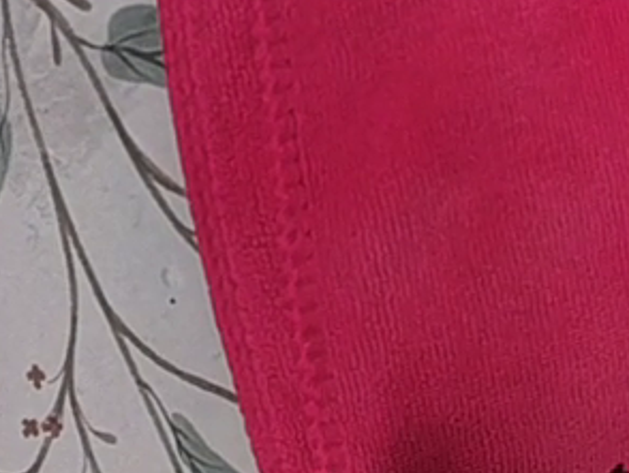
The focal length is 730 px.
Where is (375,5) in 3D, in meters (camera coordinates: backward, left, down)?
(-0.115, -0.009, -0.038)

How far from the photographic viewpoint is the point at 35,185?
5.07 inches

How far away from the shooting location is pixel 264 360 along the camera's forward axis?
0.122m

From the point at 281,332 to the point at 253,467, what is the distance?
2.7cm

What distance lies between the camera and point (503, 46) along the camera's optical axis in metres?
0.112

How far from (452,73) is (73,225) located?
0.235 feet

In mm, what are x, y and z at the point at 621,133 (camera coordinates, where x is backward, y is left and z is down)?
(-111, -50, -16)

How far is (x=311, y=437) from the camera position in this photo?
0.121 m

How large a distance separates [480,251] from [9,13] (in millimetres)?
97

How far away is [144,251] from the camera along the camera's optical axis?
0.416 feet

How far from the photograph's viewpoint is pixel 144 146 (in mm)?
126

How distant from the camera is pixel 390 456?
0.118m

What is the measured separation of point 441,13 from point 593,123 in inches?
1.21

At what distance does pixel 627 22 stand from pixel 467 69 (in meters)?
0.029

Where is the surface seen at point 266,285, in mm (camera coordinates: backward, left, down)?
(-121, 8, 8)

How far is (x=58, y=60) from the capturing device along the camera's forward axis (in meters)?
0.127

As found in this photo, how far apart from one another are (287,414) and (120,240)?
0.136 feet

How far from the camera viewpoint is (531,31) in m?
0.111
